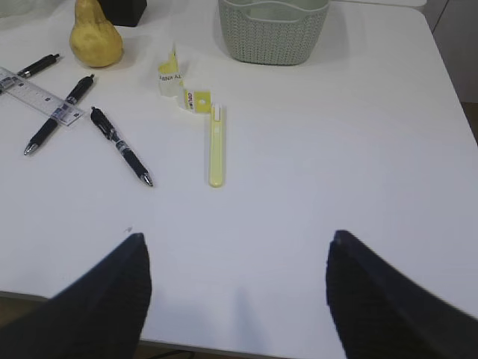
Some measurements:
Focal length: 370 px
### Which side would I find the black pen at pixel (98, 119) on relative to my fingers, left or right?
left

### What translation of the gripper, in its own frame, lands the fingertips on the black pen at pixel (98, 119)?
left: 6.3 inches / down: 2.4 inches / forward: 13.2 inches

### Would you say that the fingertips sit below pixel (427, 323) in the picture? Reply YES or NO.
NO

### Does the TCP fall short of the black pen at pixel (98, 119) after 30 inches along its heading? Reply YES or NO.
NO

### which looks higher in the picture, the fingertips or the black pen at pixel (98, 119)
the black pen at pixel (98, 119)

